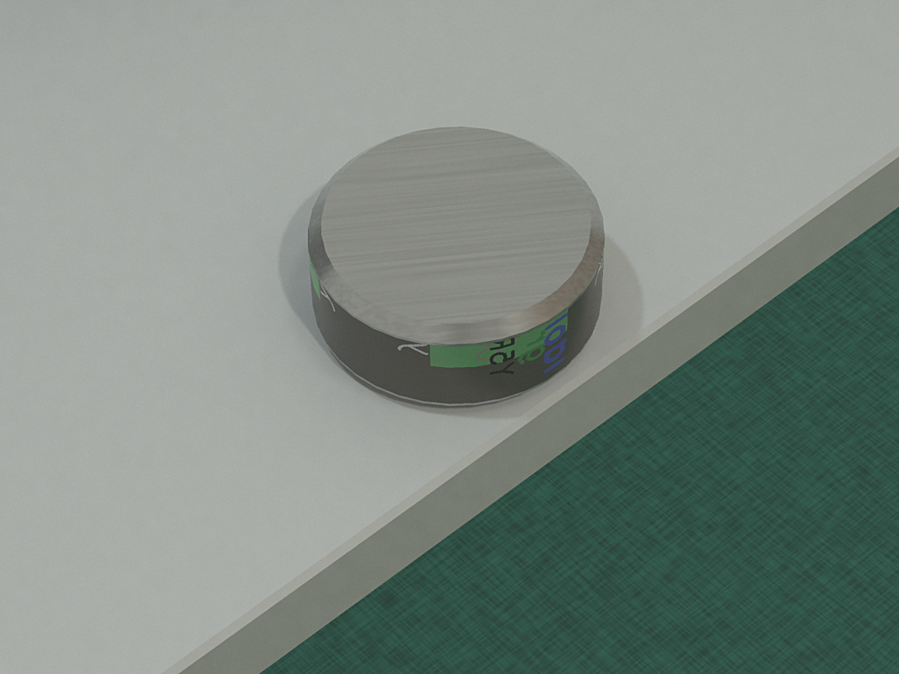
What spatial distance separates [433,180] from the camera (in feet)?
2.40

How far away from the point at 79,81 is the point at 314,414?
0.523 feet

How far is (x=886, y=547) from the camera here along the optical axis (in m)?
1.56

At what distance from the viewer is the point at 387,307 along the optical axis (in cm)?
70.0

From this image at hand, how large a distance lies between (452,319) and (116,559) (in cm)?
11.3

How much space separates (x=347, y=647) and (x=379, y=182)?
82.1cm

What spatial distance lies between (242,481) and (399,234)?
0.272 feet

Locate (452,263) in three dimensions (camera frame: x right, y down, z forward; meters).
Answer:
(0.001, -0.021, 0.711)

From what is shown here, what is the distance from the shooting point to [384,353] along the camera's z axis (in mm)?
707

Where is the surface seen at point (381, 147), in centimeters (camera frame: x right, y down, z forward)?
(-2.0, -5.6, 74.1)

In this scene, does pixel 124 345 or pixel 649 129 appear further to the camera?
pixel 649 129

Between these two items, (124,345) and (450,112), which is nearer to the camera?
(124,345)

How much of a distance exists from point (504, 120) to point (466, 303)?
0.11m

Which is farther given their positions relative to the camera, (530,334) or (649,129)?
(649,129)

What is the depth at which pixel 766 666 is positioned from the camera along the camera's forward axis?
4.943 ft

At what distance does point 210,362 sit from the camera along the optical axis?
28.90 inches

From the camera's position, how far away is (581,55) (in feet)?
2.68

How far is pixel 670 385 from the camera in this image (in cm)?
164.8

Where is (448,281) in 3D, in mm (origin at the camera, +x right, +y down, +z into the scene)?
(0, -16, 706)

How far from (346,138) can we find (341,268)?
9.3cm

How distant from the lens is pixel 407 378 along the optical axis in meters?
0.71
